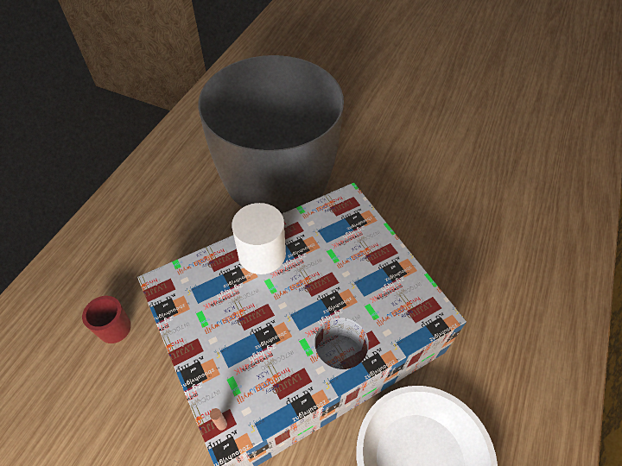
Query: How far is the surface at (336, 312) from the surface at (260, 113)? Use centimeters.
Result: 29.1 centimeters
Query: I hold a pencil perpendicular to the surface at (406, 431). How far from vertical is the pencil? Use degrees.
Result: 0°
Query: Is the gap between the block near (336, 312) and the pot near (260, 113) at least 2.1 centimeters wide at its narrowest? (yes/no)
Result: yes
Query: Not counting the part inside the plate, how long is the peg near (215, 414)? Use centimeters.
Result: 3.0 centimeters
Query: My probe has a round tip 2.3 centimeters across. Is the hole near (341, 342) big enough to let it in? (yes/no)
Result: yes
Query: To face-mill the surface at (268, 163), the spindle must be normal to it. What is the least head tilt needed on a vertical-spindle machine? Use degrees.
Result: 89°
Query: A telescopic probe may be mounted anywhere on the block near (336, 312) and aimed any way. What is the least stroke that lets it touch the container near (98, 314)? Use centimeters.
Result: 2.5 centimeters
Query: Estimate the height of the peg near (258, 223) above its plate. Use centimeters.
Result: 4.6 centimeters
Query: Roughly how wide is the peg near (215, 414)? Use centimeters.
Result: 0.7 centimeters
